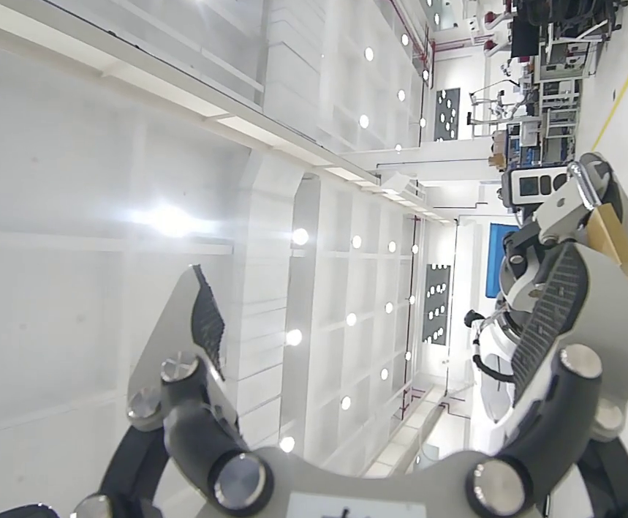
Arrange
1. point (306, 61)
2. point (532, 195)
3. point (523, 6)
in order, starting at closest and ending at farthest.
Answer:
point (532, 195) < point (523, 6) < point (306, 61)

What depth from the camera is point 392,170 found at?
5.68 metres

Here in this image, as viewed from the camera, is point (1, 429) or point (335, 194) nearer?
point (1, 429)

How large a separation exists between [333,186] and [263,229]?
5.017 feet

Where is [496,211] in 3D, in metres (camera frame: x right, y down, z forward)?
(3.351, -0.886, 6.007)

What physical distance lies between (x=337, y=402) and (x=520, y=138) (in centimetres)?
523.7

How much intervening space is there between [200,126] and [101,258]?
161.5 cm

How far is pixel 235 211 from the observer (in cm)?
427.0

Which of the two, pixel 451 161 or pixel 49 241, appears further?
pixel 451 161

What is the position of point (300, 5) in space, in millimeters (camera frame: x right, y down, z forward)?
(-172, -3231, 4294)

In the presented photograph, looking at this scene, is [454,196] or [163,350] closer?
[163,350]

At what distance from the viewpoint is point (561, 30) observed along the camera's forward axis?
11.590ft

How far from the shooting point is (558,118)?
5.01 m

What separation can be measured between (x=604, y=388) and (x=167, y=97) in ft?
12.27

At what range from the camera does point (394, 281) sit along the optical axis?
6.88 metres

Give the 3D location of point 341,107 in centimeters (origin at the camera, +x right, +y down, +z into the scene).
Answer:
(44.2, -231.7, 523.3)

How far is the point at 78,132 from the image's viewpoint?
118.00 inches

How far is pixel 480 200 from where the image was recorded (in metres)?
6.10

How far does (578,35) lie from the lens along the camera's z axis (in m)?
3.45

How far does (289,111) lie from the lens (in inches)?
171.44

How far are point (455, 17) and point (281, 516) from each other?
26.716ft

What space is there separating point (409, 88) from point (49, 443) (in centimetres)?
741.2

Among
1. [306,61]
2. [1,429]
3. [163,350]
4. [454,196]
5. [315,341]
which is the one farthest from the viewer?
[454,196]
